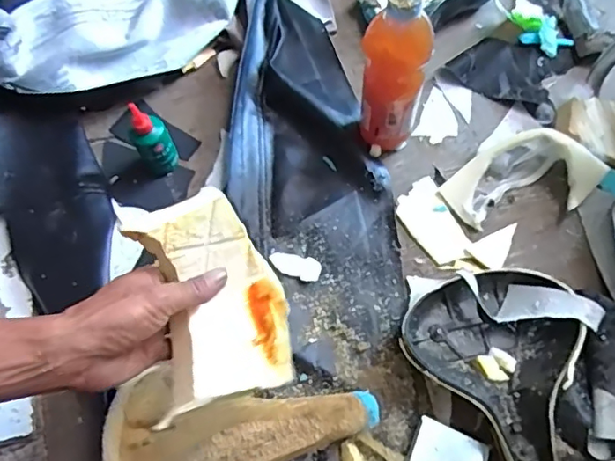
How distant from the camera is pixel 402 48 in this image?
0.562m

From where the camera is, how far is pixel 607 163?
659 mm

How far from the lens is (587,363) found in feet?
1.884

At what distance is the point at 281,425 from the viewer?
1.701ft

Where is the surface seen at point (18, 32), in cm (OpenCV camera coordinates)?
(-33.6, -23.1, 64.9)

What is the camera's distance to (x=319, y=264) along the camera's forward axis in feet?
2.118

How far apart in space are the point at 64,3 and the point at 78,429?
502 millimetres

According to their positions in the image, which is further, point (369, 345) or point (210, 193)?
point (369, 345)

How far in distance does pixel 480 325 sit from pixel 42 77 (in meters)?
0.591

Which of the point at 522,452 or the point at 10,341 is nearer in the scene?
the point at 10,341

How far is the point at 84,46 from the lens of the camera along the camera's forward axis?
0.694m

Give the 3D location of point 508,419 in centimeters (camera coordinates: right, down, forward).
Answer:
(20.5, 19.2, 56.7)

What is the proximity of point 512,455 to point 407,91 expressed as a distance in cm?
39.0

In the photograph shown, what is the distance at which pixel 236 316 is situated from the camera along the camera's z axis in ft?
1.524

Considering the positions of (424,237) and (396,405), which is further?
(424,237)

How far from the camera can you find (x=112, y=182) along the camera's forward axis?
0.692m

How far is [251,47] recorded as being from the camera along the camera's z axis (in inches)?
29.19

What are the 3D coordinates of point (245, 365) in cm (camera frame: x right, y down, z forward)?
(-5.0, 10.8, 44.7)

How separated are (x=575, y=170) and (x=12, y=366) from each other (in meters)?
0.610

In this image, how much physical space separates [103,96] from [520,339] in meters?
0.571

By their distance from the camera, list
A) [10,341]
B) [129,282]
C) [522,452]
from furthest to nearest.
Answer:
[522,452]
[129,282]
[10,341]

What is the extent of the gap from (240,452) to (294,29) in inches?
21.97

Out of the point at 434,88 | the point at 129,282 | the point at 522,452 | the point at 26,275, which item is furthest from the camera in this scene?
the point at 434,88
